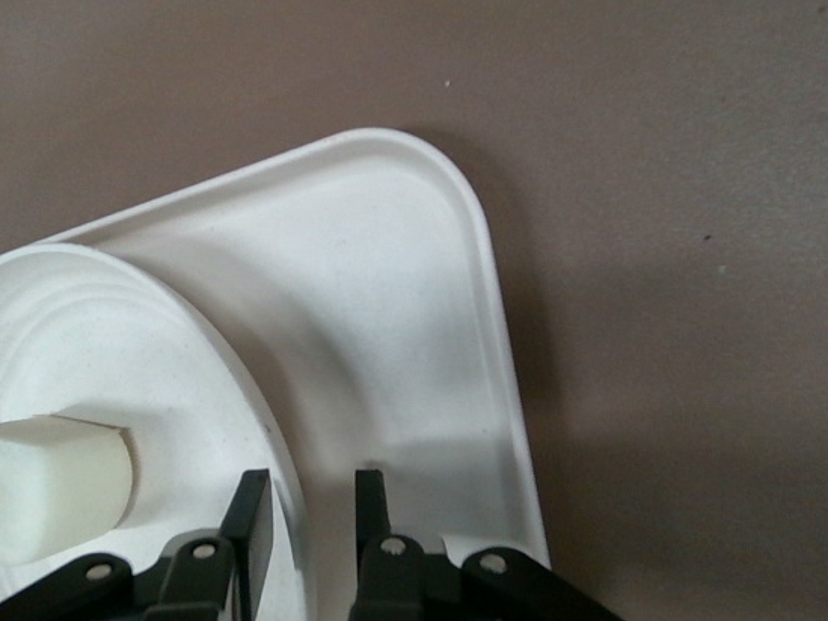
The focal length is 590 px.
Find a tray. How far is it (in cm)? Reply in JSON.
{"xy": [376, 303], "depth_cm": 16.2}
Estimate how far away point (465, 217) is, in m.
0.146
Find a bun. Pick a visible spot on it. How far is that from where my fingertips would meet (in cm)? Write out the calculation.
Where the fingertips would meet: at (310, 502), depth ≈ 16.4 cm
Bun: at (39, 487), depth ≈ 17.7 cm
Forward = object depth - fingertip depth = 17.7 - 16.4 = 1.3 cm
Right of the fingertips ≈ -8.3 cm
Down from the fingertips ≈ 0.0 cm
Total distance = sqrt(forward^2 + right^2 + down^2) = sqrt(1.3^2 + (-8.3)^2 + 0.0^2) = 8.4 cm
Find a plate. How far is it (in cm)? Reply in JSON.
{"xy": [89, 333], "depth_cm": 21.0}
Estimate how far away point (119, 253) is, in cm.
20.7
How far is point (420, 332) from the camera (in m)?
0.156
